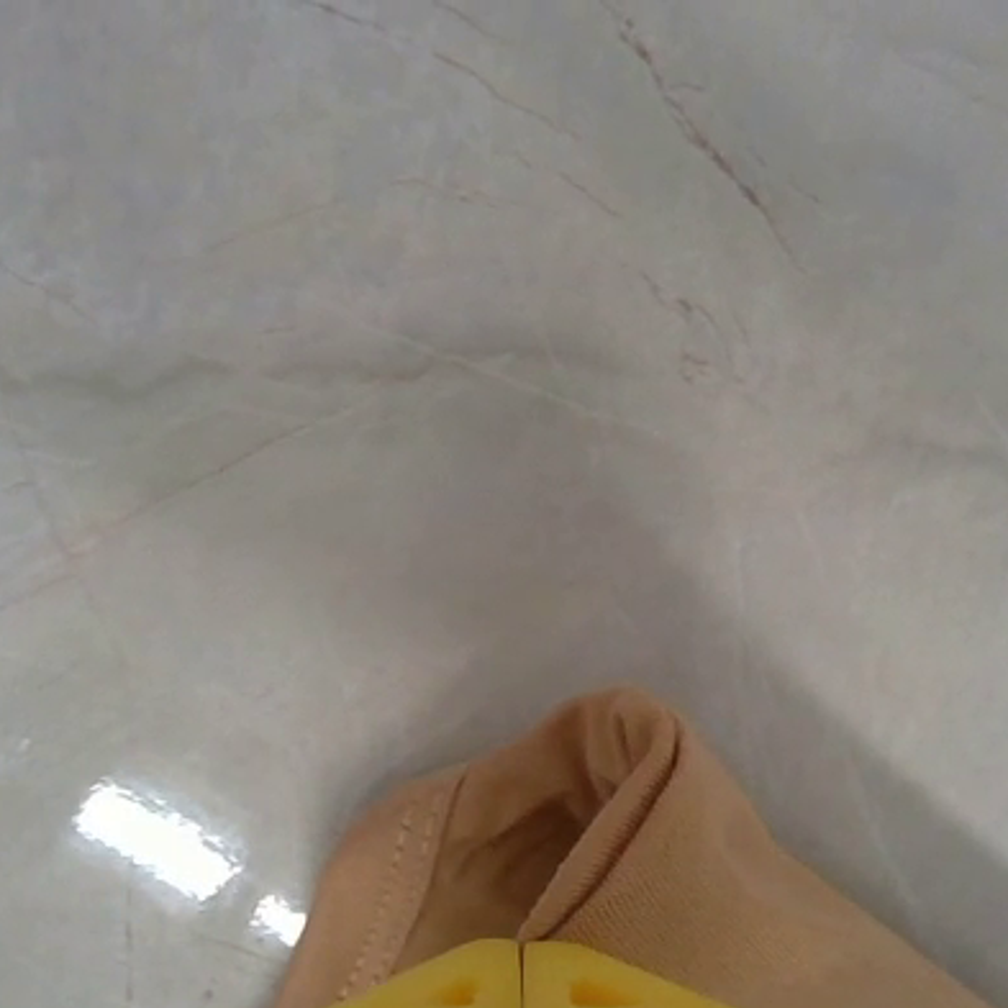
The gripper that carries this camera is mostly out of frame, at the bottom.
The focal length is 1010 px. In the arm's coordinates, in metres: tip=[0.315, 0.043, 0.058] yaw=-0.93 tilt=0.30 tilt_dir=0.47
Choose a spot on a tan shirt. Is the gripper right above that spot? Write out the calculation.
Tan shirt: at (686, 847)
Spot straight below the gripper: (507, 848)
Gap right in the image ≈ 0.022 m
Gap up in the image ≈ 0.004 m
Image right, in the arm's axes = (cos(yaw), sin(yaw)) = (cos(-0.93), sin(-0.93)) = (0.598, -0.802)
Image up, in the arm's axes = (-sin(yaw), cos(yaw)) = (0.802, 0.598)
Move = gap right × image right + gap up × image up = 0.022 × (0.598, -0.802) + 0.004 × (0.802, 0.598) = (0.016, -0.015) m
Goal = tip + move = (0.315, 0.043) + (0.016, -0.015) = (0.331, 0.028) m
Length of the move = √(0.016² + (-0.015)²) = 0.022 m
Lined up (within 0.02 m)? 0.022 ≥ 0.02, so no
